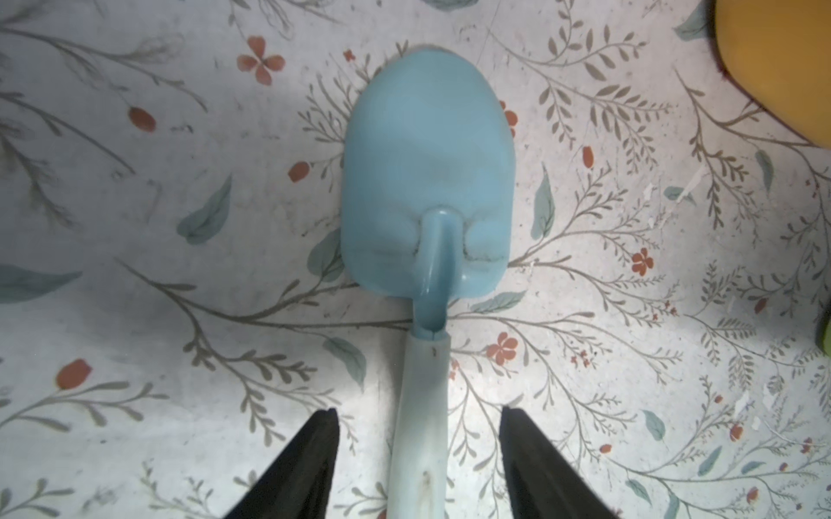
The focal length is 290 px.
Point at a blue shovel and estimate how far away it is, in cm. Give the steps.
Pixel: (428, 155)
Opposite edges: (355, 279), (493, 289)
Size in the image = √((493 - 355)² + (289 - 279)²) = 138 px
Actual size ≈ 5.4 cm
Depth = focal length · actual size / size in the image = 290 · 5.4 / 138 = 11.3 cm
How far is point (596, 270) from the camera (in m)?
0.146
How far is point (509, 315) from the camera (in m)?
0.137
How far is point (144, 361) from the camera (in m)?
0.103
